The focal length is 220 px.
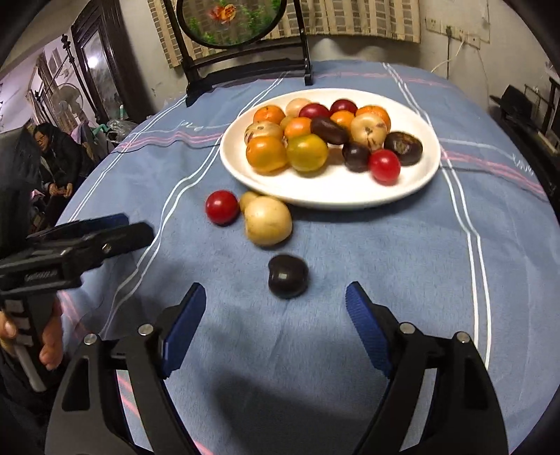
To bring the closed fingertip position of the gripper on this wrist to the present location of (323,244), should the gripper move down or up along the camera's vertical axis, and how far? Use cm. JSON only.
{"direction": "up", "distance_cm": 2.5}

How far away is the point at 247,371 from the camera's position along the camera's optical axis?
117 millimetres

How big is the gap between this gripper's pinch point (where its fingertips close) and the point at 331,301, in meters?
0.038

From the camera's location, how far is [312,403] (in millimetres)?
97

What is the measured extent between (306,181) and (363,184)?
0.183 ft

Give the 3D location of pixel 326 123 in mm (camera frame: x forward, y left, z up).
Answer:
(180, -46, 99)

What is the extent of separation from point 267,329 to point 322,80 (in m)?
0.522

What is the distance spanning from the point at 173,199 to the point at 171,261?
3.15 inches

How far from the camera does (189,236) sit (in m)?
0.195

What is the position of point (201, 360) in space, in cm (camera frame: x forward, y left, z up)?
(12.4, 5.4, -9.3)

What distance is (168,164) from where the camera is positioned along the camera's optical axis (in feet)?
0.899

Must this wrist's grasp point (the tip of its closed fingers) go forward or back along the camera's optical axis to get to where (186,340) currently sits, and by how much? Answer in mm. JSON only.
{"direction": "back", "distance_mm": 50}

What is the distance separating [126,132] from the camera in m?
0.980

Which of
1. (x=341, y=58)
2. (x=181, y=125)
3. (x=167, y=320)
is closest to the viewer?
(x=167, y=320)

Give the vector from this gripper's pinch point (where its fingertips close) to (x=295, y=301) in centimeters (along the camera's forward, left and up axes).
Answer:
(1.2, -1.1, -1.3)

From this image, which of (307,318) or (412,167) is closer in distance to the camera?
(307,318)

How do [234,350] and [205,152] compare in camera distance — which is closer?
[234,350]

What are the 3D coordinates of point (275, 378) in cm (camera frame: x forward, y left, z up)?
(11.1, 0.1, -9.4)

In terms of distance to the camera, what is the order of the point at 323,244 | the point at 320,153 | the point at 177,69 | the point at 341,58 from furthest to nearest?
the point at 177,69
the point at 341,58
the point at 320,153
the point at 323,244

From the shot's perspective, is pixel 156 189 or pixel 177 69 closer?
pixel 156 189

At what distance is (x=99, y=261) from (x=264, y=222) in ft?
0.378

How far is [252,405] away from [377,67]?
0.704 meters

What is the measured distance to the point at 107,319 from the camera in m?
0.150

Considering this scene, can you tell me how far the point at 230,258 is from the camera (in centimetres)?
17.3

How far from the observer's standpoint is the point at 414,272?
13.2 centimetres

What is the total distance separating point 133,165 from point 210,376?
0.386 metres

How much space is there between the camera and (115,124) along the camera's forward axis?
3.025 feet
